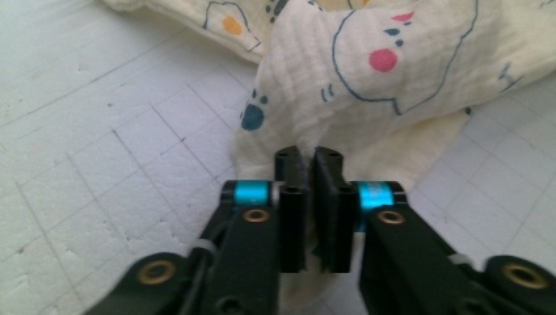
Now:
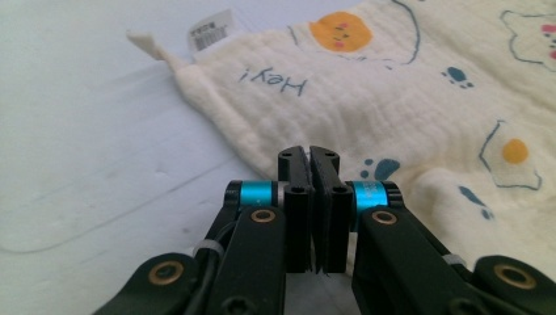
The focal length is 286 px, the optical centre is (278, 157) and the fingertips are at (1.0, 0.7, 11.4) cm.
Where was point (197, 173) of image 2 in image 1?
[114, 67]
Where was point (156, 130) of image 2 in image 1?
[73, 40]
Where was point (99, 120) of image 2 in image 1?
[14, 38]
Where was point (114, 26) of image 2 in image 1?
out of view
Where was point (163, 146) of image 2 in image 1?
[81, 51]
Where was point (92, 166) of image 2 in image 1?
[15, 72]
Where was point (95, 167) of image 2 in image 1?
[17, 73]
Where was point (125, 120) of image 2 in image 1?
[41, 35]
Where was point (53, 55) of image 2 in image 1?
out of view
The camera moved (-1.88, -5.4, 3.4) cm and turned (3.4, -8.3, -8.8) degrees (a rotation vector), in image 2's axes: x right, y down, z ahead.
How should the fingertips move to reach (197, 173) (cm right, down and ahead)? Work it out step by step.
In image 1: (114, 67)
Lens distortion: small
Corrected for the turn = (114, 67) rotated by (-3.4, 8.3, 8.8) degrees = (180, 71)
Parallax in y = 71 - 173 = -102 px
Pixels from centre = 71 - 157 = -86 px
Depth = (focal length * move down - pixels from centre * move ahead) / parallax = (286 * (-5.4) - (-86) * 3.4) / (-102) = (-1544.4 - (-292.4)) / (-102) = -1252 / (-102) = 12.3 cm
Right of the camera = (x - centre x) * depth / focal length = (197 - 278) * 12.3 / 286 = -3.5 cm
Down from the camera = (y - centre y) * depth / focal length = (173 - 157) * 12.3 / 286 = 0.7 cm
Offset = (right, down, depth) - fingertips = (-3.5, 0.7, 12.3) - (1.0, 0.7, 11.4) = (-4.5, 0.0, 0.9) cm
Would the fingertips close on that exact spot? maybe
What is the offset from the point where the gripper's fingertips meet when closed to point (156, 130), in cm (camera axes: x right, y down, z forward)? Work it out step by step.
In image 1: (73, 40)
Lens distortion: small
Corrected for the turn = (73, 40) rotated by (-3.4, 8.3, 8.8) degrees = (150, 44)
Parallax in y = 44 - 130 = -86 px
Pixels from centre = 44 - 157 = -113 px
Depth = (focal length * move down - pixels from centre * move ahead) / parallax = (286 * (-5.4) - (-113) * 3.4) / (-86) = (-1544.4 - (-384.2)) / (-86) = -1160.2 / (-86) = 13.5 cm
Right of the camera = (x - centre x) * depth / focal length = (156 - 278) * 13.5 / 286 = -5.8 cm
Down from the camera = (y - centre y) * depth / focal length = (130 - 157) * 13.5 / 286 = -1.3 cm
Offset = (right, down, depth) - fingertips = (-5.8, -1.3, 13.5) - (1.0, 0.7, 11.4) = (-6.8, -2.0, 2.1) cm
Would the fingertips close on that exact spot? no
